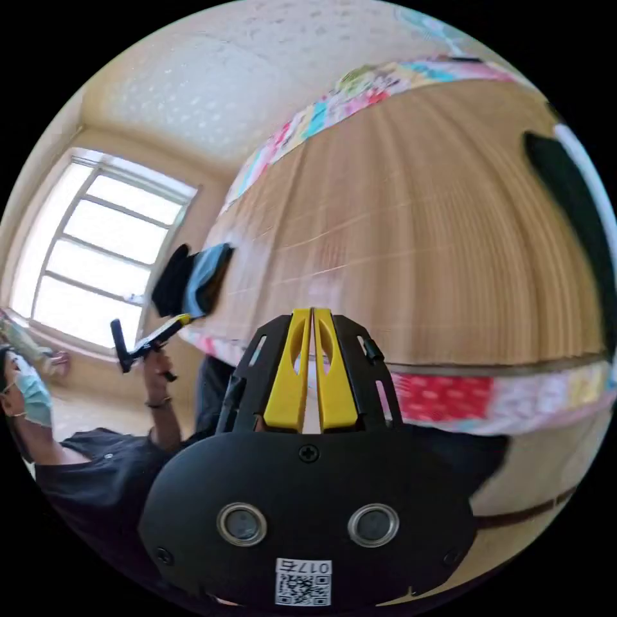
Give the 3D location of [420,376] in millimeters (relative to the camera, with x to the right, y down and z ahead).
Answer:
(109, 60, 151)

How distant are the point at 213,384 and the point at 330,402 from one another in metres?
0.549

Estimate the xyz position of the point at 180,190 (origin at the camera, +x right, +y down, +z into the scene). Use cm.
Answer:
(-126.2, -121.9, 126.5)

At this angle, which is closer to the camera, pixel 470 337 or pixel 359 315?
pixel 470 337

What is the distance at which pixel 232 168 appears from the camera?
131.2cm

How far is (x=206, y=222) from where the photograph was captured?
4.706 ft

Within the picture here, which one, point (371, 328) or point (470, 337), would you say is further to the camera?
point (371, 328)

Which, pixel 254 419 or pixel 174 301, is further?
pixel 174 301

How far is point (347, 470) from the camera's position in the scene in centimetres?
3.9

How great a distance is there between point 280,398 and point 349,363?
1.36 inches

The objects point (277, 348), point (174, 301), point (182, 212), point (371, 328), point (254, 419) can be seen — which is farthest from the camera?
point (182, 212)

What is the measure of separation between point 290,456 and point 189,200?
2.125 metres

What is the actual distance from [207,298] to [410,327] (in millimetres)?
662

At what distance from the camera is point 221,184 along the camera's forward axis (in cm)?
142.3

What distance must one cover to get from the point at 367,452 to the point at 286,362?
0.168 feet

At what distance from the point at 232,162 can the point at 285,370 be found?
198.6 cm

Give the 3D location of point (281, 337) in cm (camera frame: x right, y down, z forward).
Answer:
(-1.4, 1.2, 9.5)

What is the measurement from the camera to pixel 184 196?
1.340m

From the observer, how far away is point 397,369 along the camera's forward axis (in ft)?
0.548

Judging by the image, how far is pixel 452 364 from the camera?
13.2 cm

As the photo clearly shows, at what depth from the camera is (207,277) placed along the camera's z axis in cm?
59.6

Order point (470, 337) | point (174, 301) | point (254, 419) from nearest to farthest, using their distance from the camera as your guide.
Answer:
point (254, 419) → point (470, 337) → point (174, 301)

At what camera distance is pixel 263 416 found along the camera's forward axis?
61 millimetres
